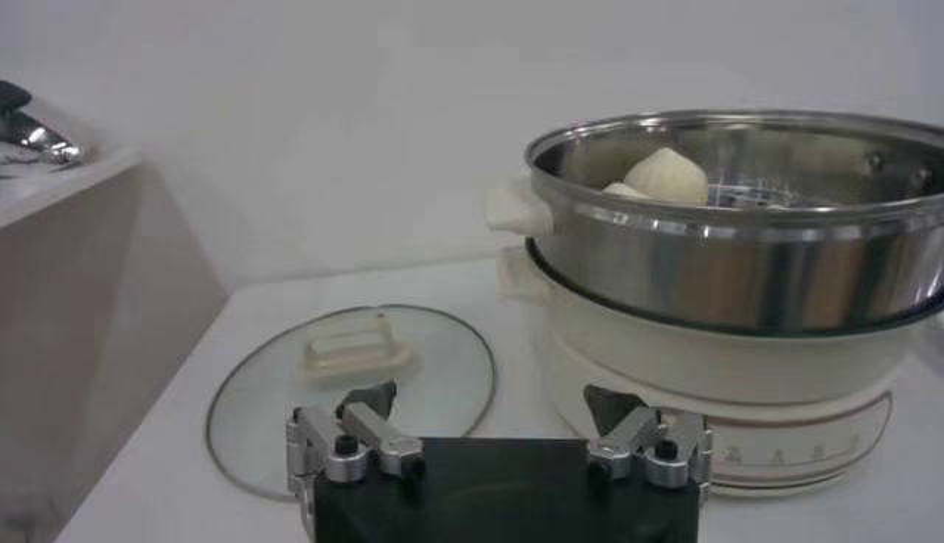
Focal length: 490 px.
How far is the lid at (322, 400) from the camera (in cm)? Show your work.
Actual size ≈ 28.3 cm
Endpoints: (206, 443), (485, 342)
Apparent size = √((485 - 206)² + (443 - 342)²) = 297 px
Distance = focal length × actual size / apparent size = 490 × 28.3 / 297 = 46.7 cm
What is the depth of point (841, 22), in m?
0.608
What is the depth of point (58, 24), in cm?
56.3
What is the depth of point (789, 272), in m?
0.259
